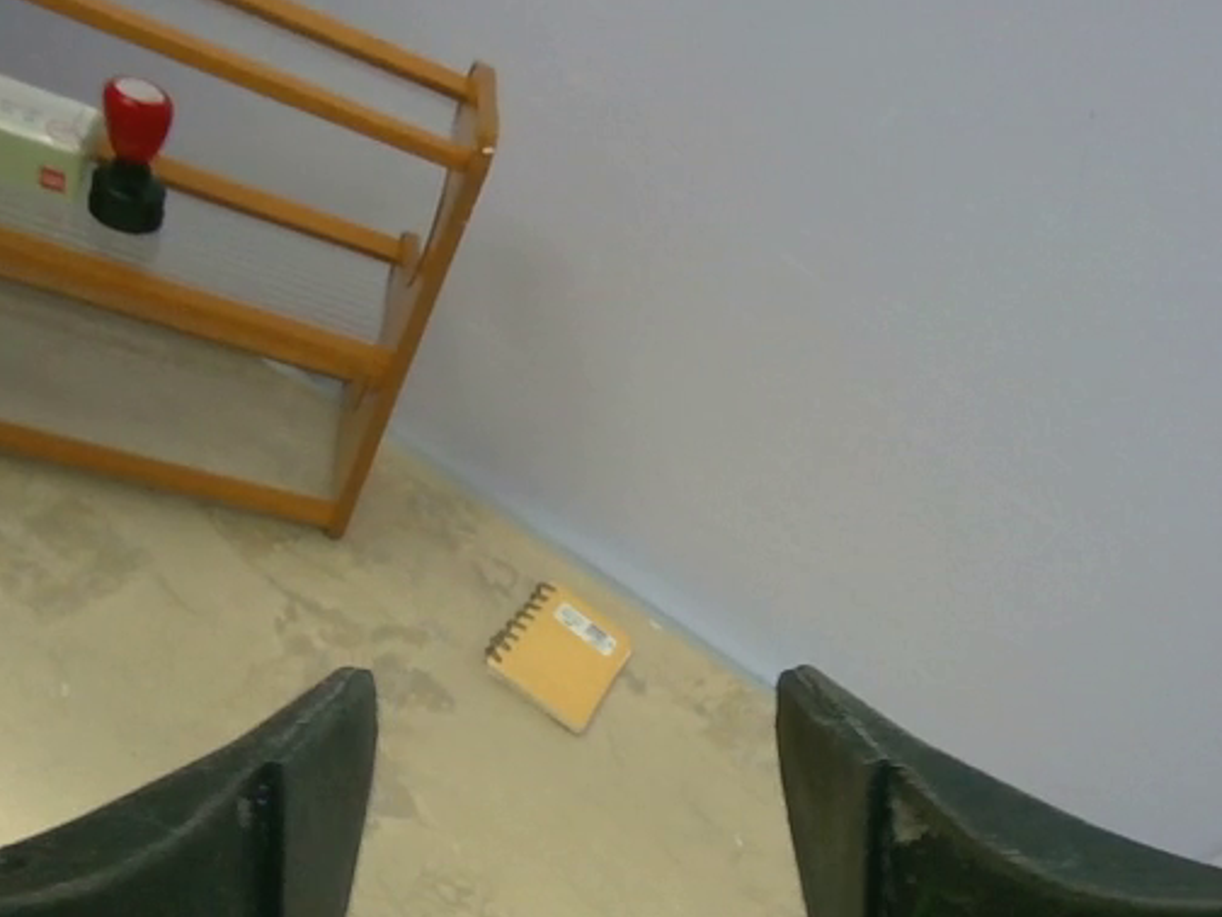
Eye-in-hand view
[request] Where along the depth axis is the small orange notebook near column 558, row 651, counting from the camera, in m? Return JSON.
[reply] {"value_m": 0.685}
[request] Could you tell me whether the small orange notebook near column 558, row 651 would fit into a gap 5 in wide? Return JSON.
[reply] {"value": true}
